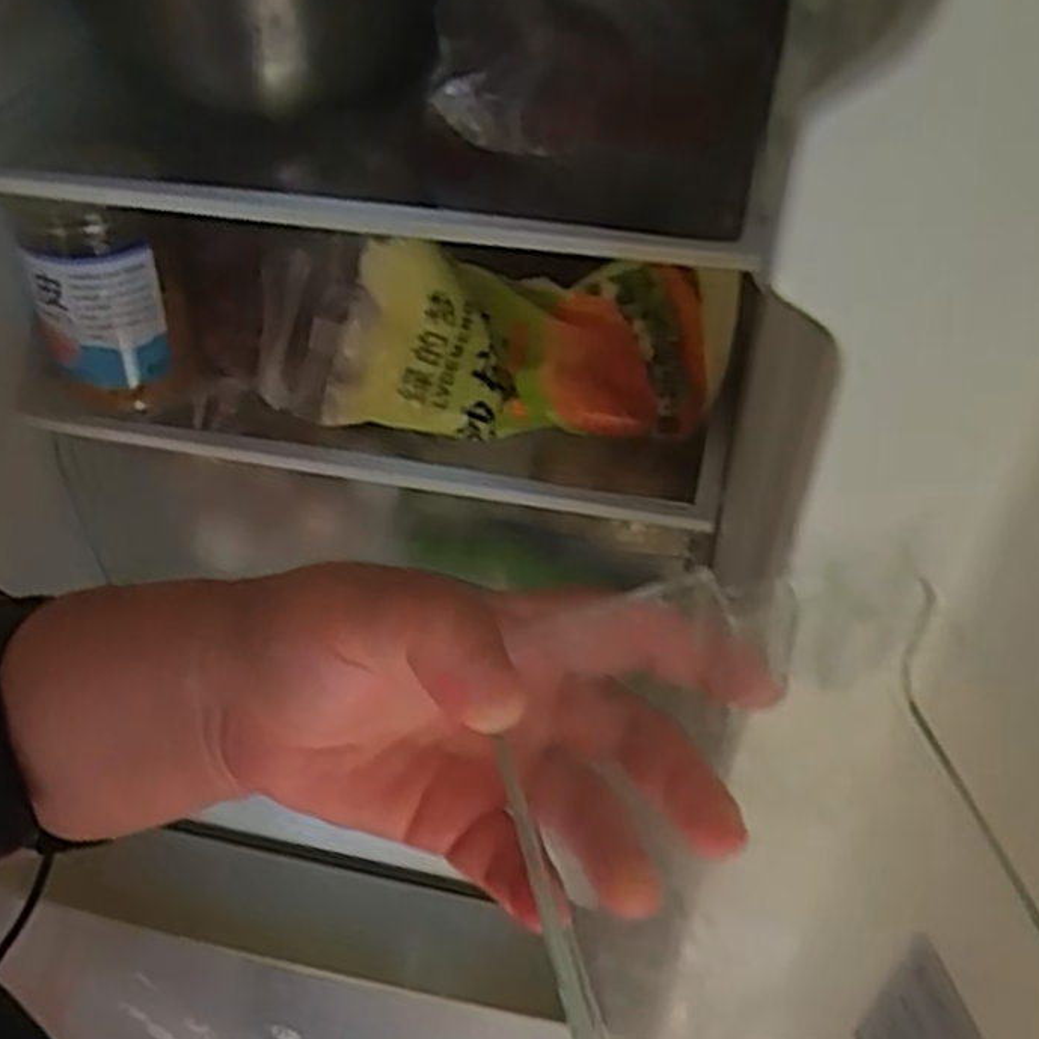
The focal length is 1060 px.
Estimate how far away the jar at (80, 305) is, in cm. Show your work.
Edges: (70, 204), (128, 412)
Physical size ≈ 11.9 cm
Size in pixels = sqrt((128 - 70)^2 + (412 - 204)^2) = 216 px
Depth = focal length * physical size / size in pixels = 1060 * 11.9 / 216 = 58.4 cm
